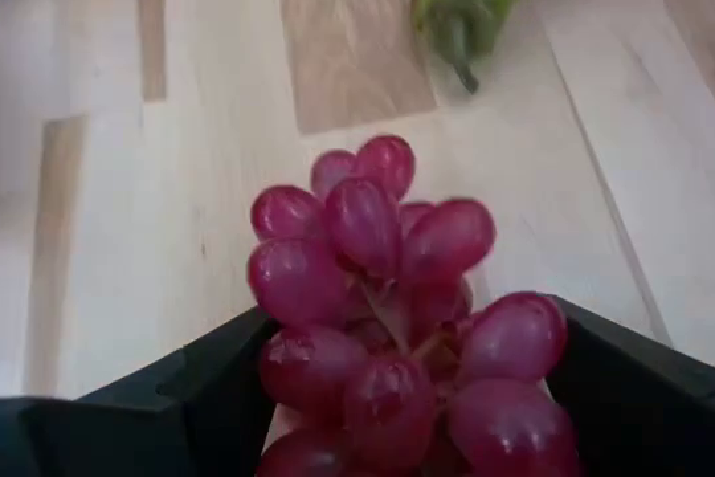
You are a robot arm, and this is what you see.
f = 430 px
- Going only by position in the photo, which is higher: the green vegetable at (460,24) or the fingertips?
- The green vegetable at (460,24)
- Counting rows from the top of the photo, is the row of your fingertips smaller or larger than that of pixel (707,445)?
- Smaller
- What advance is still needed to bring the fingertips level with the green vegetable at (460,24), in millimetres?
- ~54 millimetres
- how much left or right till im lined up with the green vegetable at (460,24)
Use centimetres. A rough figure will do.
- Right by 2 centimetres
